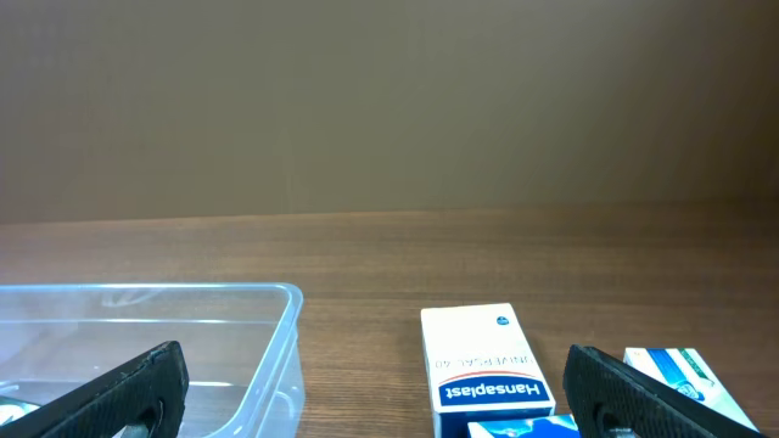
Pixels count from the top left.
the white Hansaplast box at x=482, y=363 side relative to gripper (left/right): Right.
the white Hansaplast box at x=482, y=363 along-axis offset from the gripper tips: 15 centimetres.
